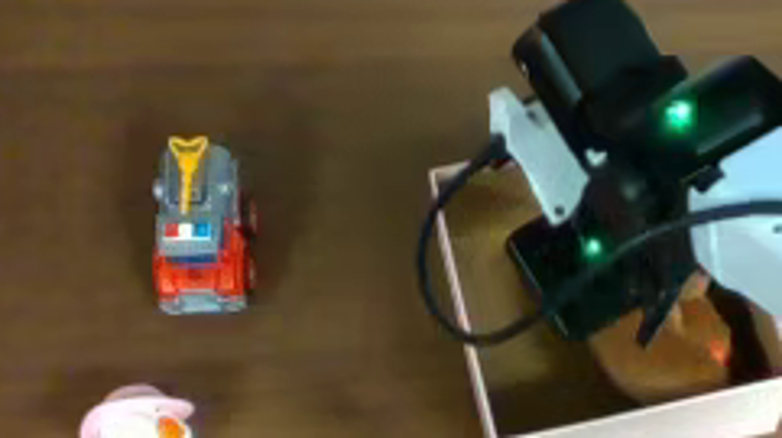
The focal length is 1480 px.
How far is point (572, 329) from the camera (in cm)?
76.9
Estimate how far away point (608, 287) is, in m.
0.765
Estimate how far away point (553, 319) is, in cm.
77.0
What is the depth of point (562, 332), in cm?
76.7
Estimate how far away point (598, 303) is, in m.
0.777
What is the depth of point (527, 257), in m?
0.773
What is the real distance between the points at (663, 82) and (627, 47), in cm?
2.3
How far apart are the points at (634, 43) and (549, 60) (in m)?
0.043
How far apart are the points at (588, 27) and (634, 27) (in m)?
0.021
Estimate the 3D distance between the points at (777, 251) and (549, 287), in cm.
22.0
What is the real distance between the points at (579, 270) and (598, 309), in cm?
2.3
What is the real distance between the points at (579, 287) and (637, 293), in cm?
3.1
